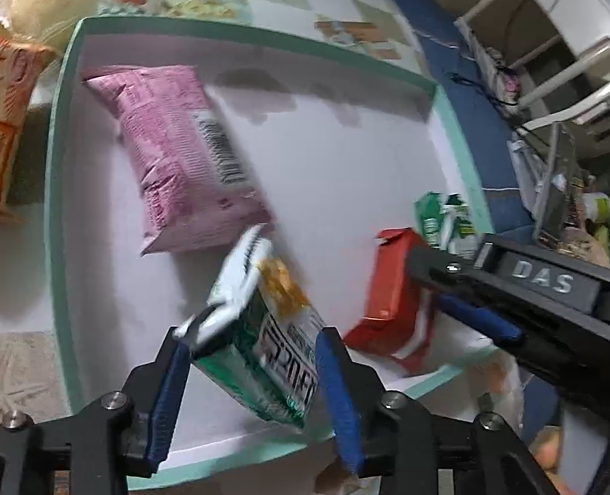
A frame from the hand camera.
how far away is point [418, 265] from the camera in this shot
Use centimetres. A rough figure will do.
It's 18 centimetres away.
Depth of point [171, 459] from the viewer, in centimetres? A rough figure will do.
It's 13 centimetres away.
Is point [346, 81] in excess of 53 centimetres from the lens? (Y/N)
N
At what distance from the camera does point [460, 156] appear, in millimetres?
Approximately 275 millimetres.
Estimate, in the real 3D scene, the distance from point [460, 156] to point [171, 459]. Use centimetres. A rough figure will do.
Roughly 30 centimetres.
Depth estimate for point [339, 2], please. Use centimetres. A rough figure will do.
I'd estimate 29 centimetres.
